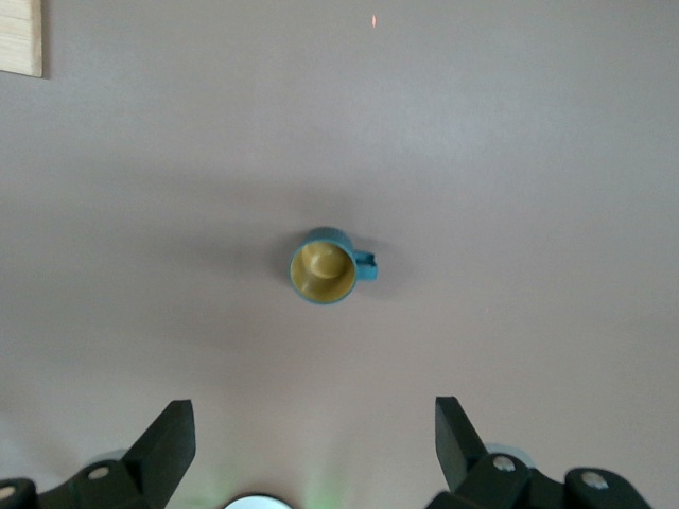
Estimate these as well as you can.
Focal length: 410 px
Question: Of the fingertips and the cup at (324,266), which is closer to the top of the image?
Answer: the cup at (324,266)

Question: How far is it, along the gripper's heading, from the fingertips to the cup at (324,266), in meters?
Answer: 0.404 m

